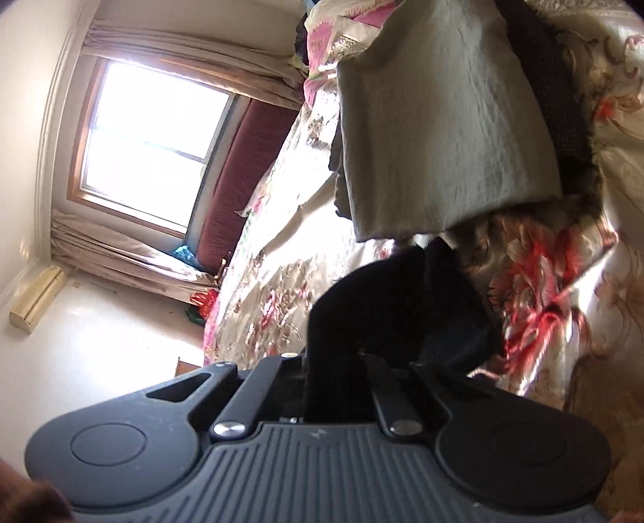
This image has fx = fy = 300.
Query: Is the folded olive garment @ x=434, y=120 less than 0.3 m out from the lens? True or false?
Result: True.
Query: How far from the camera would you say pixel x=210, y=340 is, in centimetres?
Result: I'd estimate 148.2 cm.
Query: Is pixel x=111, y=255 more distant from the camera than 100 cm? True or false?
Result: True.
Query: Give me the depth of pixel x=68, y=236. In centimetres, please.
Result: It's about 230.3 cm away.
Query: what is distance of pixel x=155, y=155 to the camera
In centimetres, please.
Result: About 230.1 cm from the camera.
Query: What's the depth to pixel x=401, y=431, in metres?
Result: Roughly 0.054 m from the viewpoint.
